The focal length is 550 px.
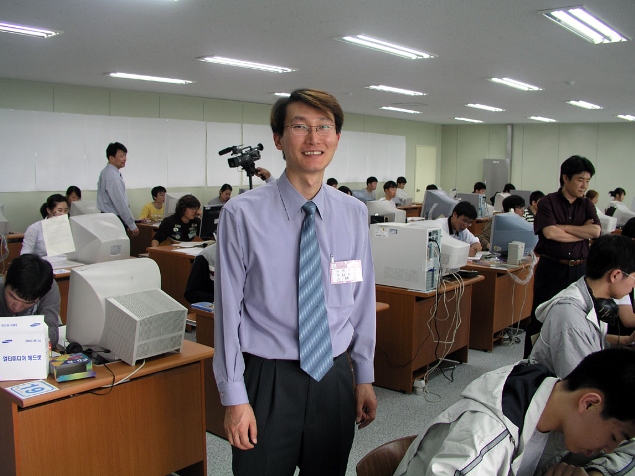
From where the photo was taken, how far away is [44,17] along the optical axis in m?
4.21

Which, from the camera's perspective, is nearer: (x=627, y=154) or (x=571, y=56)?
(x=571, y=56)

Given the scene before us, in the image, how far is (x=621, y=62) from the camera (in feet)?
19.0

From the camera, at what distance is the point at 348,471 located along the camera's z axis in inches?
112

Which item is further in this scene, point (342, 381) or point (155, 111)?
point (155, 111)

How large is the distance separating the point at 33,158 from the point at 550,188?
12070mm

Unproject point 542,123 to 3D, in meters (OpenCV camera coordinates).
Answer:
(5.85, -2.97, 14.22)

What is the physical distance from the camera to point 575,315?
2.12 metres

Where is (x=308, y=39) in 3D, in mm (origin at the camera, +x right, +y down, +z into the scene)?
(-81, -1781, 4922)

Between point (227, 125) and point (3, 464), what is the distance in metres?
8.35

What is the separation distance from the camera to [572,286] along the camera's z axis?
2322mm

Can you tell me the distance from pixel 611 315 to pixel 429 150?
1356 cm

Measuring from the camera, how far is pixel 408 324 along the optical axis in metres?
3.88

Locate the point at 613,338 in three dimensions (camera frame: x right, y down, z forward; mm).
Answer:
(1395, 475, 2580)

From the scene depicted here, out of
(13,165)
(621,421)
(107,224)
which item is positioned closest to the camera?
(621,421)

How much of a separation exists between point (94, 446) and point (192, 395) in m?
0.47

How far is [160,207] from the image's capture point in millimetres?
8484

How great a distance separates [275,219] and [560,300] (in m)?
1.31

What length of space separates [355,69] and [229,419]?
18.2 feet

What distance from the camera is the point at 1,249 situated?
20.1 ft

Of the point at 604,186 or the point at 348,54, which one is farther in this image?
the point at 604,186

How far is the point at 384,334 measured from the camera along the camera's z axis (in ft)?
13.1

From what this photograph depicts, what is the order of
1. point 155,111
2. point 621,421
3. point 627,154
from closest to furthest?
point 621,421, point 155,111, point 627,154
